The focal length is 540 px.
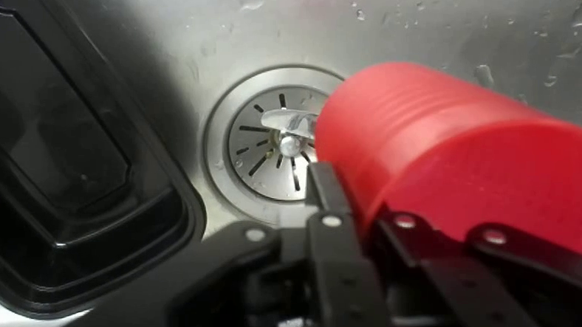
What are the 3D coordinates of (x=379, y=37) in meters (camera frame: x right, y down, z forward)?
(0.052, -0.075, 0.324)

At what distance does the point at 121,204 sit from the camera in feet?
1.18

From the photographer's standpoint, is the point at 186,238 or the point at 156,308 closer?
the point at 156,308

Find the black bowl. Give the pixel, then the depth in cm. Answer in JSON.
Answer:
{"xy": [21, 102], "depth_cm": 32.3}

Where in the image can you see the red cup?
(479, 162)

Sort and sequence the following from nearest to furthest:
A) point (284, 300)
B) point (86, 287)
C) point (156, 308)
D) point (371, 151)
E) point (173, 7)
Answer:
point (156, 308) → point (284, 300) → point (371, 151) → point (173, 7) → point (86, 287)

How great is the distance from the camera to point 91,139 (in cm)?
33.7

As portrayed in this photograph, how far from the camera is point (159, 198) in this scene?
1.146 ft

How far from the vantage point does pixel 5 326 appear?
0.40 meters

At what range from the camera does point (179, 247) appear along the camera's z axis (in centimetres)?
32.2

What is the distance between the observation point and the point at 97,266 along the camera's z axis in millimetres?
343

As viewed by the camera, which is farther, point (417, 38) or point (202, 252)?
point (417, 38)

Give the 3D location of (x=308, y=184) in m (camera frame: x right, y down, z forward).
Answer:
(0.005, 0.006, 0.163)

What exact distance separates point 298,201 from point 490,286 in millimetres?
277

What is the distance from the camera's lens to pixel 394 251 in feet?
0.41

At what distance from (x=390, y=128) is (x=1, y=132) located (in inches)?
10.89

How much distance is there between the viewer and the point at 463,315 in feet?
0.31

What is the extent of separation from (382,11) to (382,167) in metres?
0.20

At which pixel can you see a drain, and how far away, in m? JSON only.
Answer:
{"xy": [265, 176], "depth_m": 0.368}

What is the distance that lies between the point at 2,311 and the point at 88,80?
20.2 cm
